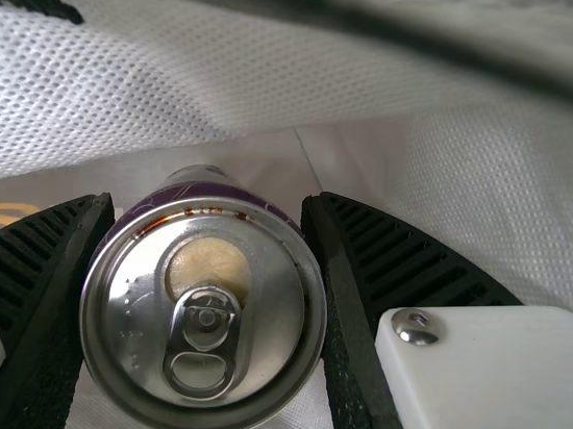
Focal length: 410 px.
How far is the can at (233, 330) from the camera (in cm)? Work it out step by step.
Physical size ≈ 5.6 cm
Edges: (100, 242), (306, 379)
Size in pixels = √((306 − 100)² + (379 − 242)²) = 247 px
Depth = focal length × physical size ÷ size in pixels = 410 × 5.6 ÷ 247 = 9.3 cm
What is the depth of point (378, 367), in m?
0.065
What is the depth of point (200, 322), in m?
0.089
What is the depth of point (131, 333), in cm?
8.9
